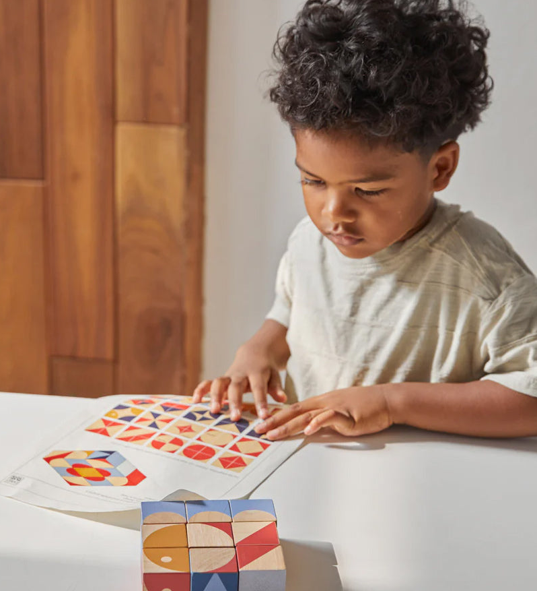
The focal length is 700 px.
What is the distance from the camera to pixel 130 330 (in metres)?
1.68

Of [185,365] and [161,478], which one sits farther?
[185,365]

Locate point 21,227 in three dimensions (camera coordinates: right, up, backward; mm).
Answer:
(-578, 159, -1626)

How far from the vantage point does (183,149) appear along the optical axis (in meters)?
1.53

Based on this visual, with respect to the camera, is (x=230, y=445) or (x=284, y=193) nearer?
(x=230, y=445)

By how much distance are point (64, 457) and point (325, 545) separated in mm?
270

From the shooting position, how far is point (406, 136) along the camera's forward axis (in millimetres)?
794

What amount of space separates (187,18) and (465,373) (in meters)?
0.97

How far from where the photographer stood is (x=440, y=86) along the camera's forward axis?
2.61 ft

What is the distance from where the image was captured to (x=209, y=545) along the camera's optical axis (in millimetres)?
481

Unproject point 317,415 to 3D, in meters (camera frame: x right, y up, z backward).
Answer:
(0.05, -0.13, -0.75)

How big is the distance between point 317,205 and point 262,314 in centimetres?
85

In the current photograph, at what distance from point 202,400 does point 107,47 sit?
0.96 m

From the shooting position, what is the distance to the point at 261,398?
2.83 ft

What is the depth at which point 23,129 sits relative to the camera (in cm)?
154

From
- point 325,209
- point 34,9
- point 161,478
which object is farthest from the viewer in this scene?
point 34,9

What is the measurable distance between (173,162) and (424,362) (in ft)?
2.72

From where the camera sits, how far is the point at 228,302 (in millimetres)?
1681

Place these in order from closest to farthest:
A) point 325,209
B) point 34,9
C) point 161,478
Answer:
point 161,478 → point 325,209 → point 34,9

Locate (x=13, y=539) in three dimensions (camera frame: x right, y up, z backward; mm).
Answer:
(-200, -191, -544)

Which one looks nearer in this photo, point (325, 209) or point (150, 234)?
point (325, 209)

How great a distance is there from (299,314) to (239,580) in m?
0.61

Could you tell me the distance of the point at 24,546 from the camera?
1.76ft
